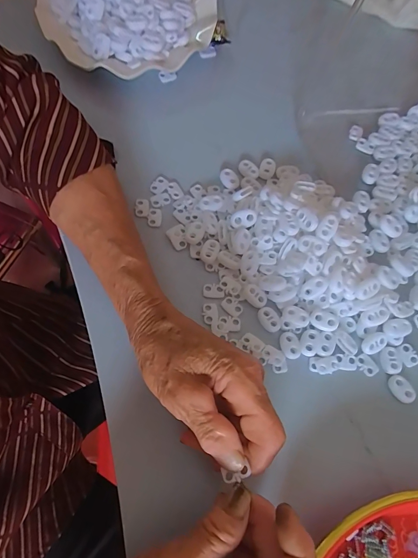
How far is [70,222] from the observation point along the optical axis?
25.8 cm

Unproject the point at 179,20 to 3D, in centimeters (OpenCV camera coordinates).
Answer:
(-3.6, -26.2, 39.7)

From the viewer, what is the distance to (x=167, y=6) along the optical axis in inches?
15.46

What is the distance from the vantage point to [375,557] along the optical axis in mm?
201

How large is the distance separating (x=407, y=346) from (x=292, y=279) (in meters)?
0.106

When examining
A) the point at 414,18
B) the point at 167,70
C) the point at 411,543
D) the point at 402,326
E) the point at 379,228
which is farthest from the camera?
the point at 414,18

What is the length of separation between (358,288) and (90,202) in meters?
0.218

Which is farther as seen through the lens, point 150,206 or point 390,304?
point 150,206

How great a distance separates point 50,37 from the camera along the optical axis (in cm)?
36.0

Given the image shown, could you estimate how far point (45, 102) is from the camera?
0.267m

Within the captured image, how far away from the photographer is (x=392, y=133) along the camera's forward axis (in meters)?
0.383

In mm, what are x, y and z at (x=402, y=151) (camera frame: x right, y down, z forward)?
(185, -117, 370)

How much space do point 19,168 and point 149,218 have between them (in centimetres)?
11.0

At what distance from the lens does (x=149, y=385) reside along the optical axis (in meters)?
0.197

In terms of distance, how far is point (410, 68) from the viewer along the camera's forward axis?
0.425 metres

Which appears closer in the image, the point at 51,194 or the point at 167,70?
the point at 51,194

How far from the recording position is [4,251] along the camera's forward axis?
2.711ft

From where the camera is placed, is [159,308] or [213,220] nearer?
[159,308]

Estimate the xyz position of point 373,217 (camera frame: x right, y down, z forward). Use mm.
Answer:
(143, -49, 324)

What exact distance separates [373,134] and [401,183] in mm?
59

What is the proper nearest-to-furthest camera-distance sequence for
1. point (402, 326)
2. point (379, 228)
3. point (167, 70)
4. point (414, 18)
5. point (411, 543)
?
point (411, 543)
point (402, 326)
point (379, 228)
point (167, 70)
point (414, 18)

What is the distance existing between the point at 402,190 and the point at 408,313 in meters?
0.125

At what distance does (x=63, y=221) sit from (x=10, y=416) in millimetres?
191
